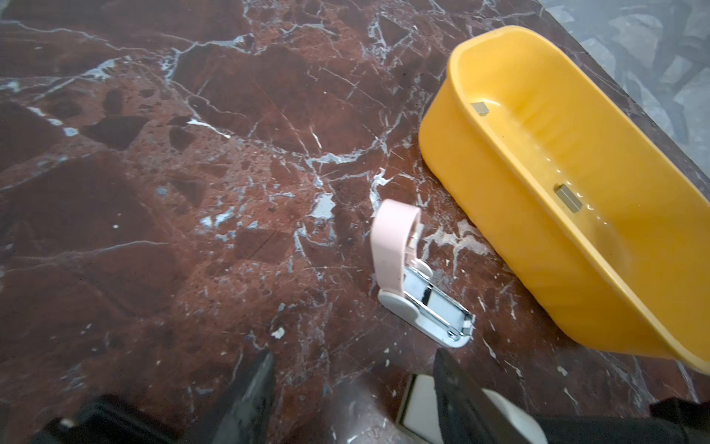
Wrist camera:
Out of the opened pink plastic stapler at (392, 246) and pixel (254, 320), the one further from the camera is pixel (254, 320).
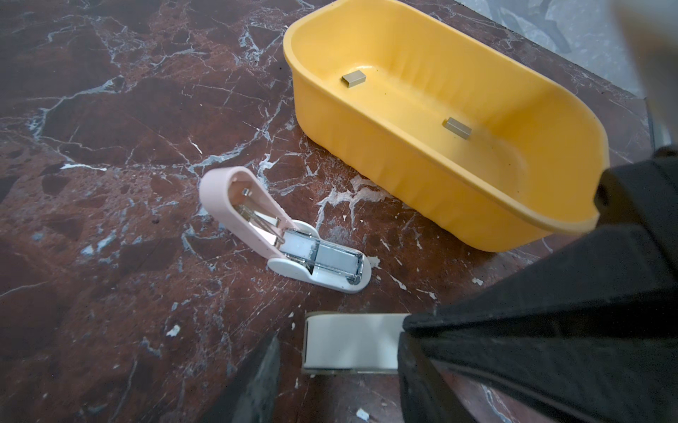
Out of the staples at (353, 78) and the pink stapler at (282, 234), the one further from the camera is the staples.
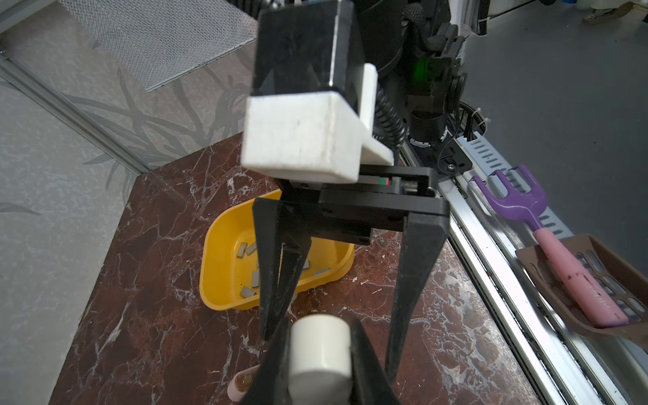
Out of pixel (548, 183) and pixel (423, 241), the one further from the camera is pixel (548, 183).
